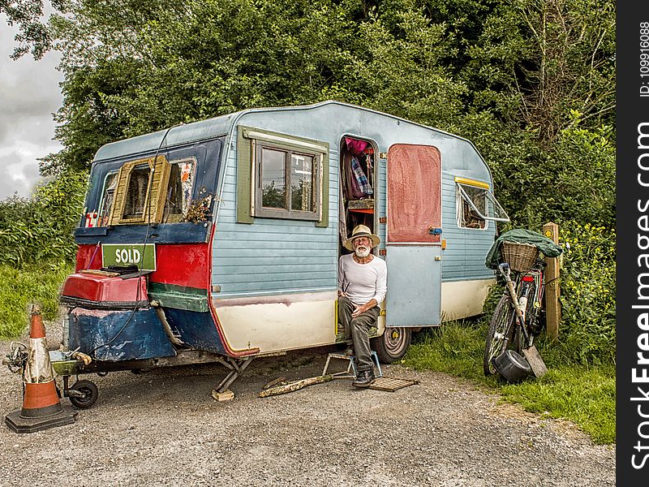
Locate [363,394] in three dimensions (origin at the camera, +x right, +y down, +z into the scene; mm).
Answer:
(379, 1453, 6113)

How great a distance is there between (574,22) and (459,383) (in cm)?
955

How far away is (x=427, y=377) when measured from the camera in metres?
6.75

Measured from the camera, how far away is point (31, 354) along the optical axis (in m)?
5.08

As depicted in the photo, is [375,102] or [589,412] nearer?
[589,412]

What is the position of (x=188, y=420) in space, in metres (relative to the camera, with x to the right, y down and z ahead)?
(-1.13, 1.47, 5.24)

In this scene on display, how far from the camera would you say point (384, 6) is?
16.5 m

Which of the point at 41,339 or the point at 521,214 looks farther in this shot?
the point at 521,214

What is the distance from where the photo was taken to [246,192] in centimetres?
555

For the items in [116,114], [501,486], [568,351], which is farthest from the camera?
[116,114]

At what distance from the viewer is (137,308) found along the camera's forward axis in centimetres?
557

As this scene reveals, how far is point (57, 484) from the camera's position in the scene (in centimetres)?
398

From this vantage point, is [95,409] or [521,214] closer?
[95,409]

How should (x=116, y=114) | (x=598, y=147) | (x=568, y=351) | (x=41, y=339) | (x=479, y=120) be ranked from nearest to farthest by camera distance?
(x=41, y=339), (x=568, y=351), (x=598, y=147), (x=479, y=120), (x=116, y=114)

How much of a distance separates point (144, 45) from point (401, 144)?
13.5 meters

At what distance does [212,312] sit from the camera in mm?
5300

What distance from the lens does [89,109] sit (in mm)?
21579

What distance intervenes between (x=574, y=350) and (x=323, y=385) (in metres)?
2.69

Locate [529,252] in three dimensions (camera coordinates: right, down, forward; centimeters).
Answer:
(214, 9, 663)

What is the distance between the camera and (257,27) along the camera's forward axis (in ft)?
48.4

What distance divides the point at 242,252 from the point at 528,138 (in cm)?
791

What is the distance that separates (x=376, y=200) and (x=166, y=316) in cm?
263

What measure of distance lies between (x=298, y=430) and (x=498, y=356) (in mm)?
2277
